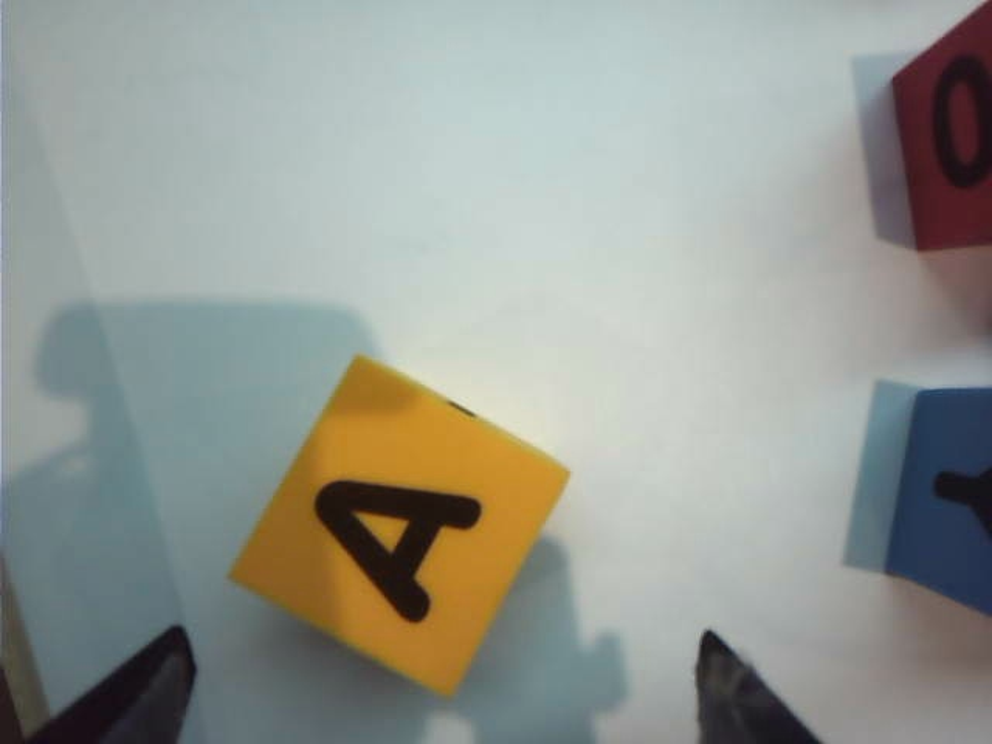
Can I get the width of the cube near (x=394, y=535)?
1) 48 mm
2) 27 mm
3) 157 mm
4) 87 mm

1)

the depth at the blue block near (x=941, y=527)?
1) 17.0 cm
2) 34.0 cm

1)

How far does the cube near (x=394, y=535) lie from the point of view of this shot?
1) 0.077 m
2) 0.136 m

2)

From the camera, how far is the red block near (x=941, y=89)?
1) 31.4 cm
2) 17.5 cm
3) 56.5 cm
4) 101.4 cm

2)

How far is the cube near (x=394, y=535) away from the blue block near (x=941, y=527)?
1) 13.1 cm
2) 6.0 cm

1)

